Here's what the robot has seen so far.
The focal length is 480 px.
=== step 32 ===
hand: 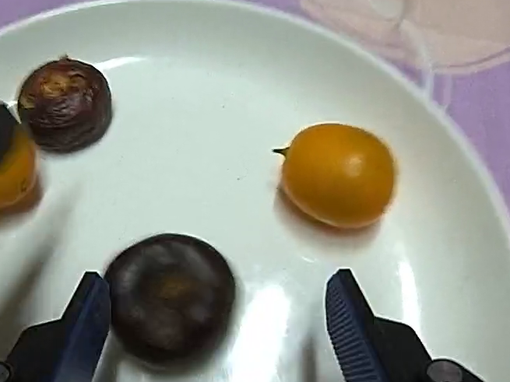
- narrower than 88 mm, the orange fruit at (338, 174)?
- yes
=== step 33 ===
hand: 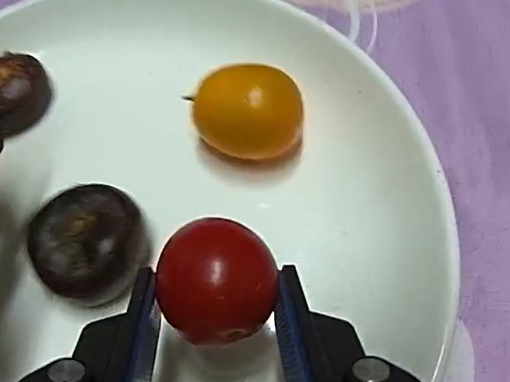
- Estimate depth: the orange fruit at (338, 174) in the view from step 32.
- The distance from the camera to the orange fruit at (338, 174) in the view from step 32 is 149 mm.
